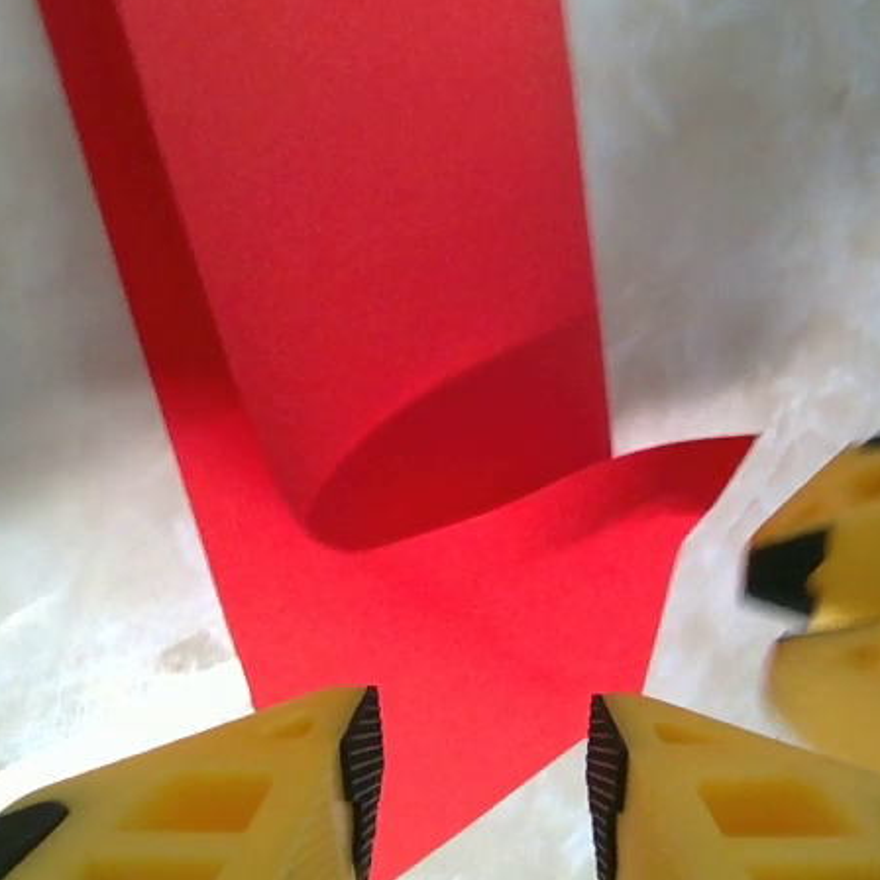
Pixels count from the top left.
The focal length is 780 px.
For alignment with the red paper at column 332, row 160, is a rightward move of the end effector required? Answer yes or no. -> no
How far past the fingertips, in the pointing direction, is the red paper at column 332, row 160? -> 77 mm along the approach axis.
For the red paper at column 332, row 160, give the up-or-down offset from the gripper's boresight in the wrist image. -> Jog 58 mm up.
